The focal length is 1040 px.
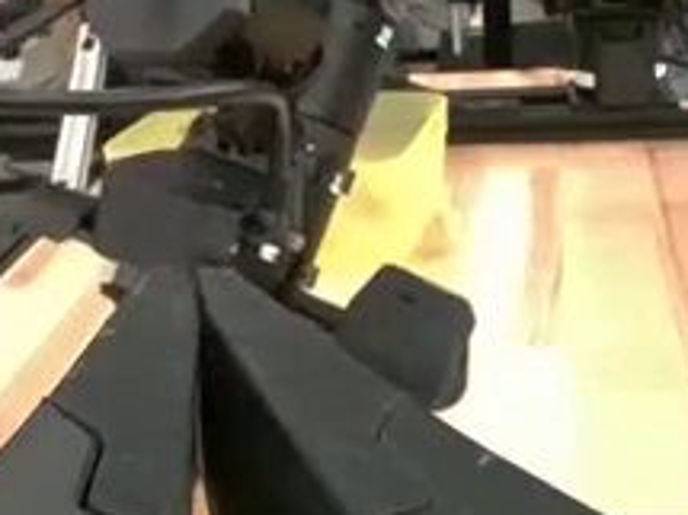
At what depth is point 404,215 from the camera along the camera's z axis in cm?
57.6

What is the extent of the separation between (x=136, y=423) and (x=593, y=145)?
0.69 m

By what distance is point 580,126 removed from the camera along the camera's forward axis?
0.75m

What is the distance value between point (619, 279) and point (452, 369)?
206mm

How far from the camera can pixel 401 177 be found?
0.56 meters

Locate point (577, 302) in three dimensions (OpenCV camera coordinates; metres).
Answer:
(0.109, 0.020, 0.549)

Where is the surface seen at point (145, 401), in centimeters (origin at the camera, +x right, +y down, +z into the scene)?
(-1.4, 1.0, 7.5)

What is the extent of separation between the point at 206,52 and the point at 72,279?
0.992 feet

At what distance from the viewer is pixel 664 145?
72.9cm

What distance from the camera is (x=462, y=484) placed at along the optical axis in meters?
0.07

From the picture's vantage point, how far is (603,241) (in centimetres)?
60.7

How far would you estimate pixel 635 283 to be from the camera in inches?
22.18

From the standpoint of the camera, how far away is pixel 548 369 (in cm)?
49.5

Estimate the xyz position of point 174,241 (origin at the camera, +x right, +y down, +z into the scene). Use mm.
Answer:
(-57, -5, 349)

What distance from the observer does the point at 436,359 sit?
1.265 feet

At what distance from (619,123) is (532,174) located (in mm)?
86
